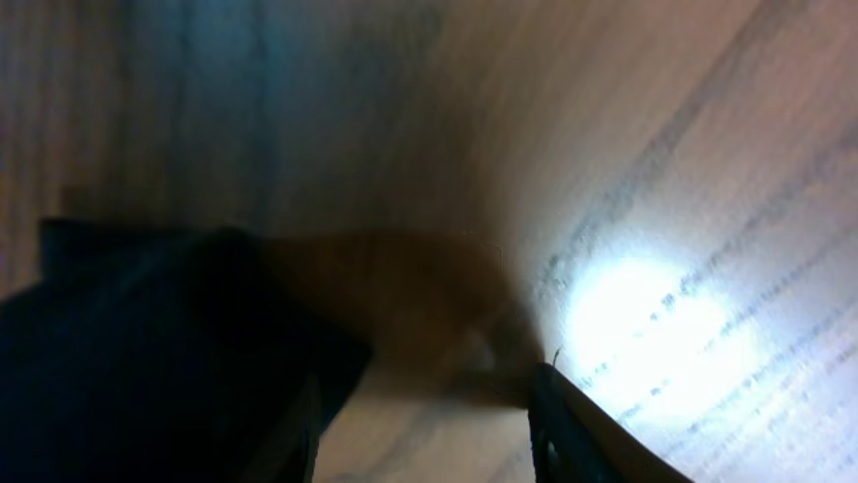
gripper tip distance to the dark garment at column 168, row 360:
6 centimetres
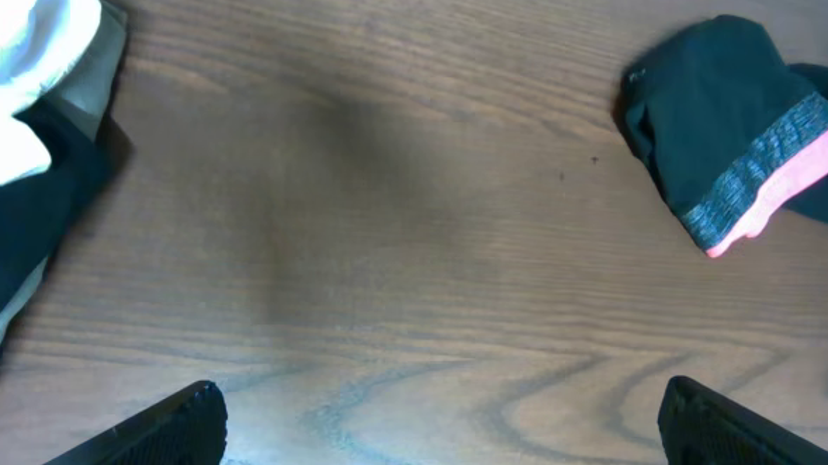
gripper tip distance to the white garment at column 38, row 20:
26 centimetres
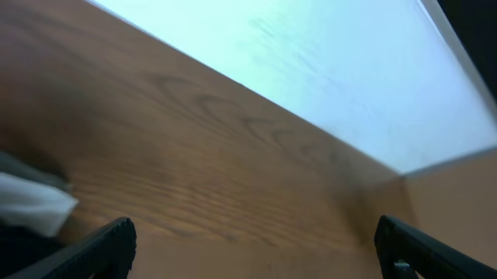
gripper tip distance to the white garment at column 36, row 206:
26 centimetres
